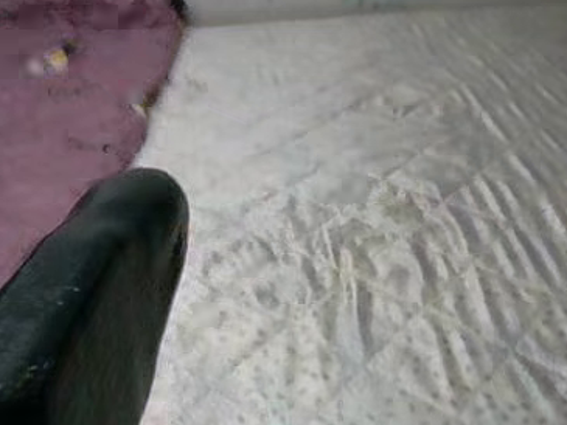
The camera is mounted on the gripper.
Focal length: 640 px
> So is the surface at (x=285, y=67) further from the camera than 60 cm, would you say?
Yes
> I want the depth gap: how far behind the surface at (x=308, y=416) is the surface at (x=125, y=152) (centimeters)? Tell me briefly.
by 40.4 cm
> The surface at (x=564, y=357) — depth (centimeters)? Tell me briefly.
Close to 55.5 cm.
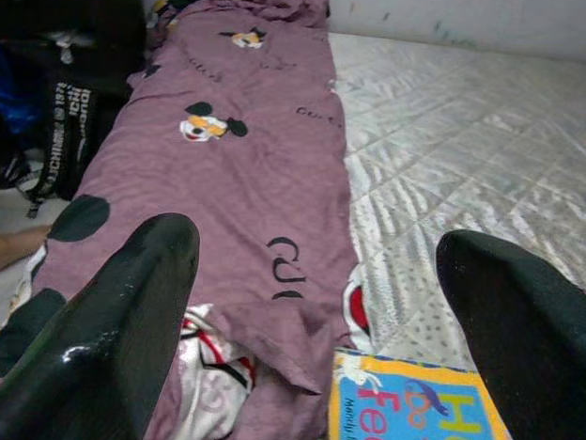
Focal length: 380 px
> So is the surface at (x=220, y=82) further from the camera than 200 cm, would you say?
No
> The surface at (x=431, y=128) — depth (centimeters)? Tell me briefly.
Close to 83.7 cm.
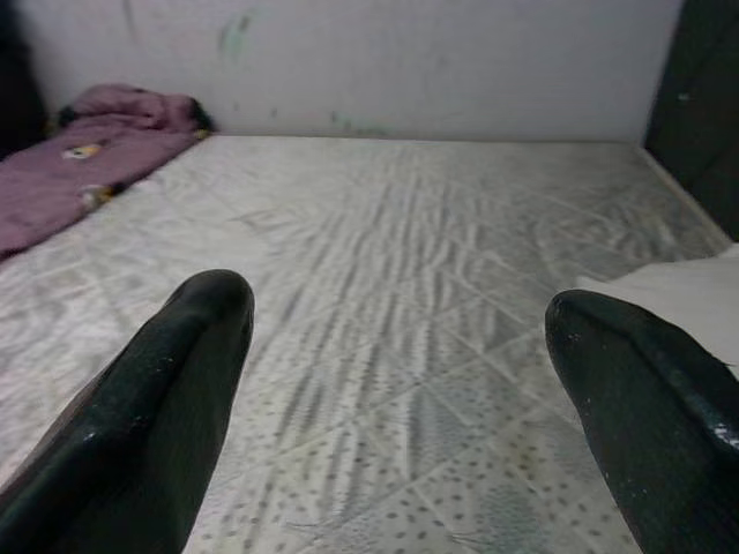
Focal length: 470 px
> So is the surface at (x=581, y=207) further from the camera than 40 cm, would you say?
Yes
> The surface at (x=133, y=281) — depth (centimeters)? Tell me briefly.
Close to 77.3 cm.
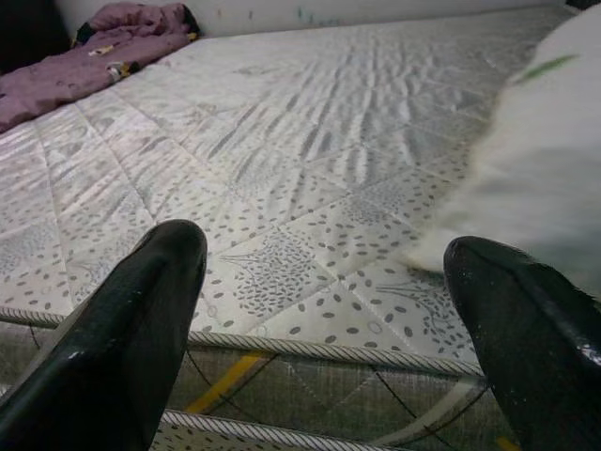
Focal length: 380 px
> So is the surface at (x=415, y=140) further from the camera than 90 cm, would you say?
No
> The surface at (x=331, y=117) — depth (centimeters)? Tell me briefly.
Close to 62.0 cm.
